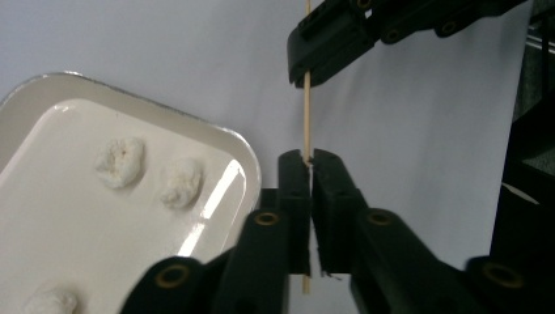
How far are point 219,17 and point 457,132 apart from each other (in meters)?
0.18

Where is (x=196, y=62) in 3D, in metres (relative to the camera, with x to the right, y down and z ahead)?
(-0.053, -0.063, 0.187)

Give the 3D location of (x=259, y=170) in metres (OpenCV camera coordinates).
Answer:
(-0.009, 0.007, 0.149)

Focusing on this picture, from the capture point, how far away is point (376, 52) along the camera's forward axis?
193 mm

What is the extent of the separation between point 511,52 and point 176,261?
24.7cm

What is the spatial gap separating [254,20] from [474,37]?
155mm

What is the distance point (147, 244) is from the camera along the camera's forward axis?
0.499 ft

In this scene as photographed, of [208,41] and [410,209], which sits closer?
[410,209]

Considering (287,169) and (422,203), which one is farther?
(422,203)

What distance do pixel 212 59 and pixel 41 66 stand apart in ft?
0.36

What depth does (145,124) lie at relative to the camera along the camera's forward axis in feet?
0.56

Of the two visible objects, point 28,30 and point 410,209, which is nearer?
point 410,209

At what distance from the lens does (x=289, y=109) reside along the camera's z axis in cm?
18.0

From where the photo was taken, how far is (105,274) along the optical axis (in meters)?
0.15

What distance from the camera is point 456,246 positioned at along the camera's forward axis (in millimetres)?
158

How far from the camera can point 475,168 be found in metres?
0.17

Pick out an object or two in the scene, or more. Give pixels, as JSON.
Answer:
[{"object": "skewer", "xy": [305, 111]}]

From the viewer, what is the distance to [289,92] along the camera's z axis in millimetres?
183
